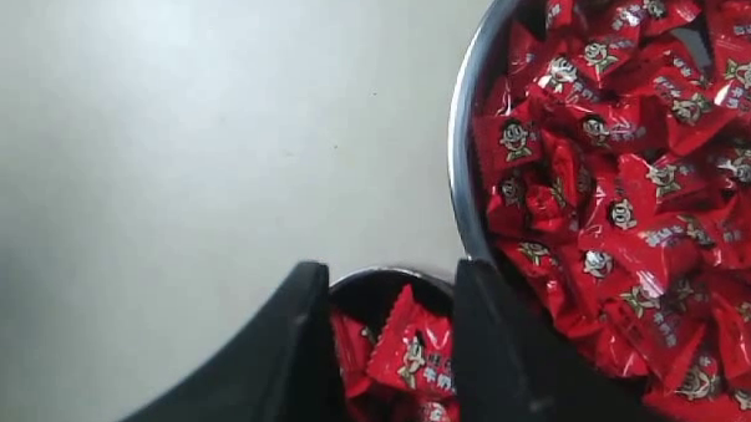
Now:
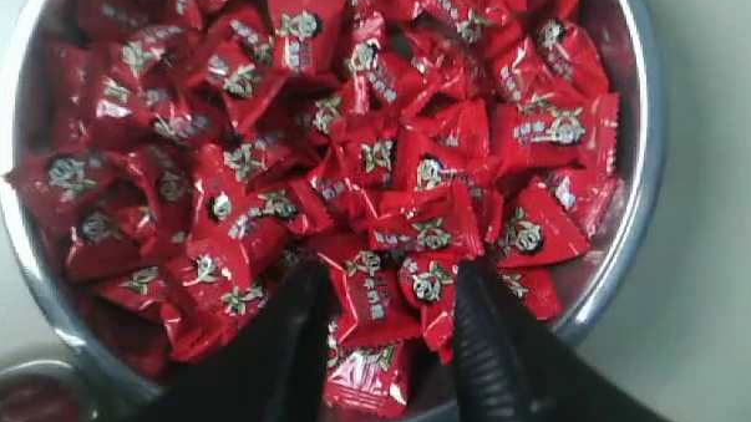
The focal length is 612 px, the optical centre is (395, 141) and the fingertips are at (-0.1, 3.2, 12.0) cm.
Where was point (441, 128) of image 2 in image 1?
out of view
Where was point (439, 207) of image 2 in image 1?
out of view
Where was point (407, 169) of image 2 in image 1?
out of view
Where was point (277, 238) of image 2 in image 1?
[690, 261]
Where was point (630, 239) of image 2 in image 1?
out of view
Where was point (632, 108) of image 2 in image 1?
out of view
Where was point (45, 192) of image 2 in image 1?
[495, 147]
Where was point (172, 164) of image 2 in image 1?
[584, 161]
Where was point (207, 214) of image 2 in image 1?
[605, 216]
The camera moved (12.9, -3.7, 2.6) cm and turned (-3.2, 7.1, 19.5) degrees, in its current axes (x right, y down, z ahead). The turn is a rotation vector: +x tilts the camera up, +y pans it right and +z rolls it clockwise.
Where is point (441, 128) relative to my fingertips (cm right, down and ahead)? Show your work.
In image 1: out of view, so can't triangulate
Estimated depth ≈ 23.0 cm
Right of the camera = (x - centre x) × depth / focal length = (441 - 395) × 23.0 / 612 = 1.7 cm
Down from the camera = (y - centre y) × depth / focal length = (128 - 141) × 23.0 / 612 = -0.5 cm
Offset = (right, down, depth) - fingertips = (1.7, -0.5, 23.0) - (-0.1, 3.2, 12.0) = (1.8, -3.7, 11.0) cm
Would closing now pinch that exact spot? no
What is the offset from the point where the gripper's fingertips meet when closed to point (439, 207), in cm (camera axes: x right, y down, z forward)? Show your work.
In image 1: out of view, so can't triangulate
Estimated depth ≈ 21.3 cm
Right of the camera = (x - centre x) × depth / focal length = (439 - 395) × 21.3 / 612 = 1.5 cm
Down from the camera = (y - centre y) × depth / focal length = (207 - 141) × 21.3 / 612 = 2.3 cm
Offset = (right, down, depth) - fingertips = (1.5, 2.3, 21.3) - (-0.1, 3.2, 12.0) = (1.6, -0.9, 9.3) cm
Would closing now pinch that exact spot? no
